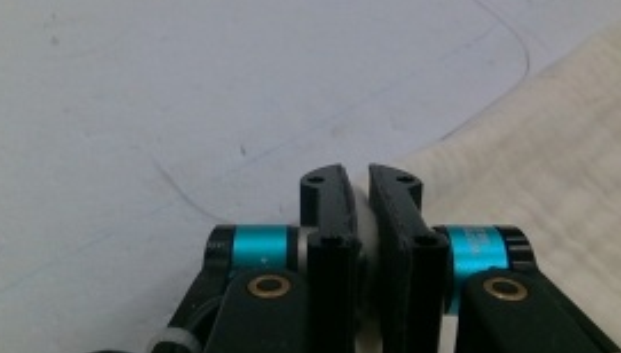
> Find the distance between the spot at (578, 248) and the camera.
0.141 m
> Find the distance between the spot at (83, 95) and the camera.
0.147 m
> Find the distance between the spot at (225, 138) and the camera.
0.145 m
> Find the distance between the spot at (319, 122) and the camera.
0.154 m
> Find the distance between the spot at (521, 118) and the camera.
0.166 m
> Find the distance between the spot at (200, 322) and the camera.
0.072 m
